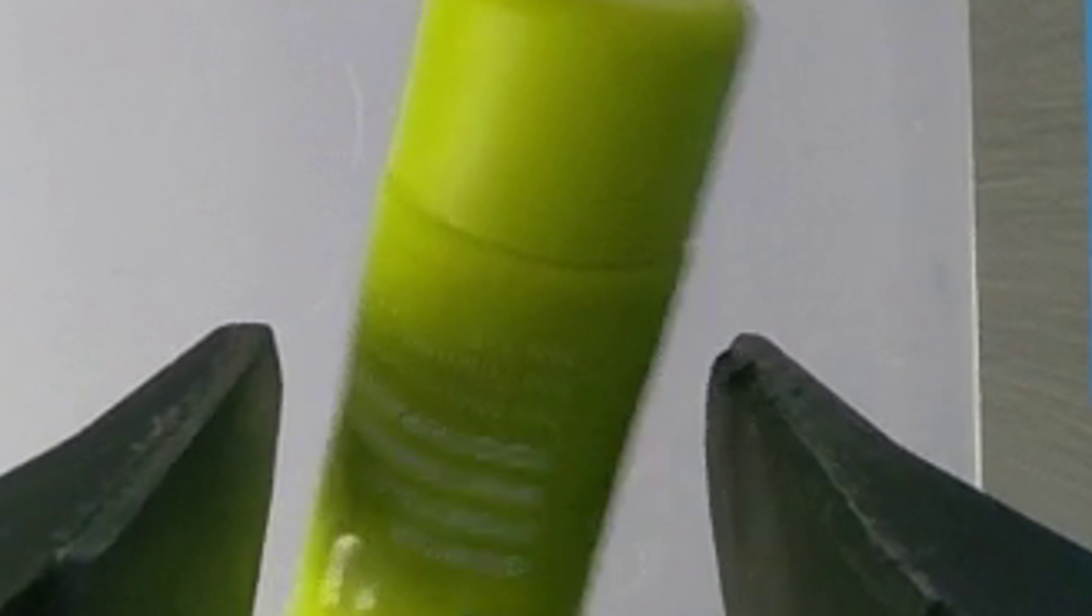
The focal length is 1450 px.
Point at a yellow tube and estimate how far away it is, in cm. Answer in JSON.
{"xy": [584, 28], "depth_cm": 12.2}
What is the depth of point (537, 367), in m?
0.130
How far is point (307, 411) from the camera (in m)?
0.743
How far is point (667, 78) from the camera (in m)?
0.124
